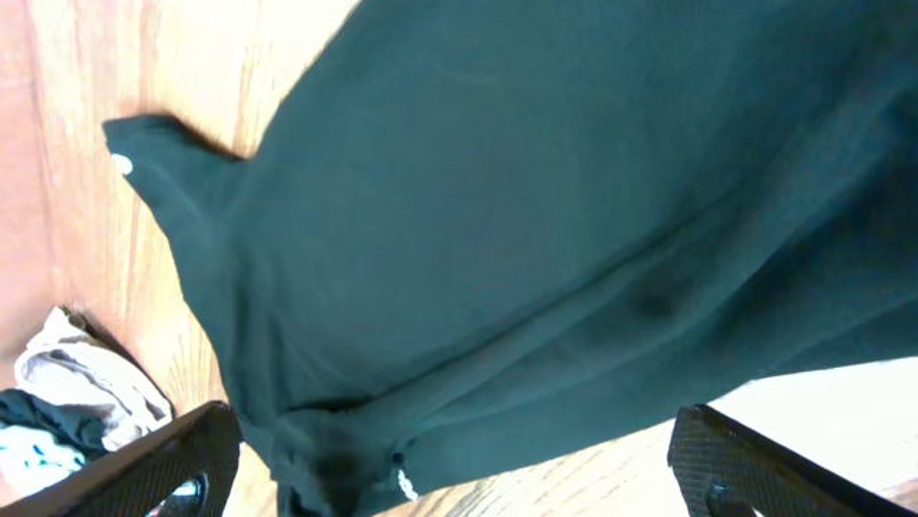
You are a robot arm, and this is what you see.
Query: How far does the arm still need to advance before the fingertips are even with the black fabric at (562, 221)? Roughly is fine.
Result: 0.14 m along the approach axis.
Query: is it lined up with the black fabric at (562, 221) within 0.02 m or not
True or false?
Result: False.
